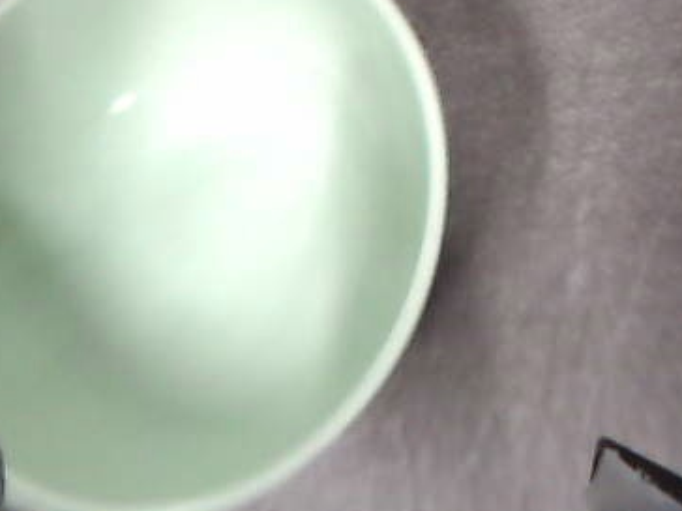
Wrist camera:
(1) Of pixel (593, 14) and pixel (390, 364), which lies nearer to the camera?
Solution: pixel (390, 364)
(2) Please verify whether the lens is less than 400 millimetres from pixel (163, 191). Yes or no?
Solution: yes
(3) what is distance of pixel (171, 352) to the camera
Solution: 237 millimetres
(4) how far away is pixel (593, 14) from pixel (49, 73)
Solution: 145 millimetres
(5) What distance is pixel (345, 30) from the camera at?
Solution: 204 millimetres
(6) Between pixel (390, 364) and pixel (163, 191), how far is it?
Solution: 107 millimetres
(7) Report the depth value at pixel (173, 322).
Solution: 238 millimetres
